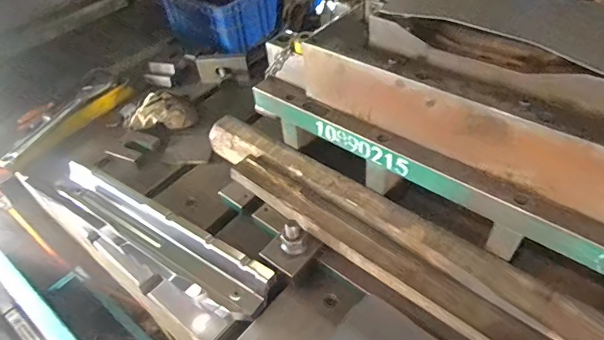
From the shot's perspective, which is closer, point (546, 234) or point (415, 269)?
point (546, 234)

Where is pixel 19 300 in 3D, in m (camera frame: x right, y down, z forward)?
(-0.828, 0.381, 1.226)

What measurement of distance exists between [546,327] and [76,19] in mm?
1514

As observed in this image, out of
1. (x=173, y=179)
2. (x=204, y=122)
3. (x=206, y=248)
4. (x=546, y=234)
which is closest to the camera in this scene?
(x=546, y=234)

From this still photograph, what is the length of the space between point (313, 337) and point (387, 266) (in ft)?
0.583

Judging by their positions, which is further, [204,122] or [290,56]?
[204,122]

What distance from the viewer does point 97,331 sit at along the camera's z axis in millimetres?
1632

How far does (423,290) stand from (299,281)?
22.2 cm

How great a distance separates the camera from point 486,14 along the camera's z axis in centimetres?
67.1

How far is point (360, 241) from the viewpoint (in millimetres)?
725

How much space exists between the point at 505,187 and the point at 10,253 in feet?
4.670

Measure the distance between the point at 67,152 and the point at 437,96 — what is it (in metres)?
0.928

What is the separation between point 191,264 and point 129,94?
66.5 cm

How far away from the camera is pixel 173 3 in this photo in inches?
55.32

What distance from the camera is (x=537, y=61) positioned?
2.051 feet

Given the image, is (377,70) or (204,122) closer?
(377,70)

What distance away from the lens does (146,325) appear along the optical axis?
5.490ft

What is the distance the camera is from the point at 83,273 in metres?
1.450

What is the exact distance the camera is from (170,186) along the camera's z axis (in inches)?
38.48

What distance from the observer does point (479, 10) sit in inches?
26.37

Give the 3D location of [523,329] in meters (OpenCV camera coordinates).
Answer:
(0.309, 0.223, 0.578)

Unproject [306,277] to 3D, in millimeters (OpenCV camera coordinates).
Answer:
(8, 196, 757)

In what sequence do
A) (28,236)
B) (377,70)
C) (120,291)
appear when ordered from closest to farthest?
(377,70) → (28,236) → (120,291)
